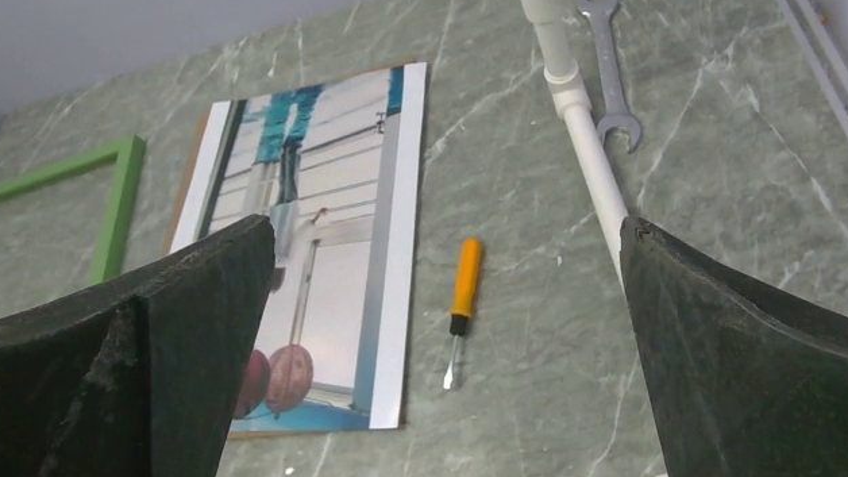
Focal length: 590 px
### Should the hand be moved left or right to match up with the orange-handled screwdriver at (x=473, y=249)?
right

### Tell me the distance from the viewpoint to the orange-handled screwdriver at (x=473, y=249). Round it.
0.53 m

